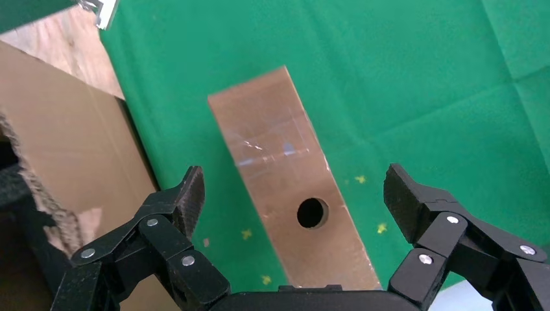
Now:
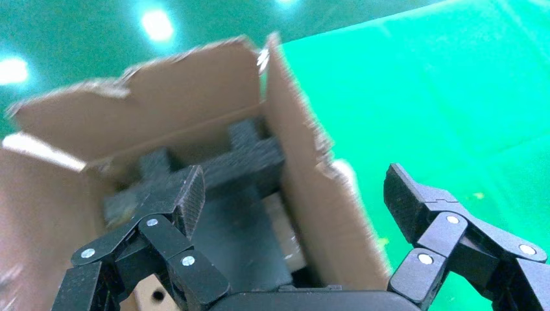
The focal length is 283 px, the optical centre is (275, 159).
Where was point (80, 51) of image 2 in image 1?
out of view
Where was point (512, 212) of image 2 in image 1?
hidden
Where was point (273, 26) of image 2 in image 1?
out of view
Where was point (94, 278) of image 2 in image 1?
on the gripper
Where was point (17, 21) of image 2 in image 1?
out of view
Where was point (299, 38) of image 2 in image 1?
out of view
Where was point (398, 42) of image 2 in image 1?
out of view
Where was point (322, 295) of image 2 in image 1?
on the gripper
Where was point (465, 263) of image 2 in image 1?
on the gripper
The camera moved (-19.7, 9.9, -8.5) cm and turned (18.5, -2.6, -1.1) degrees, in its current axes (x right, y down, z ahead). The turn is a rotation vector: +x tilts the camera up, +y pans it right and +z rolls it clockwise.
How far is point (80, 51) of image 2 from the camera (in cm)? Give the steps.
Match in image 1: out of view, so can't triangulate
Estimated depth ~ 46.7 cm
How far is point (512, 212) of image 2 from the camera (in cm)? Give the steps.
Match in image 1: hidden, so can't triangulate
Estimated depth ~ 46.3 cm
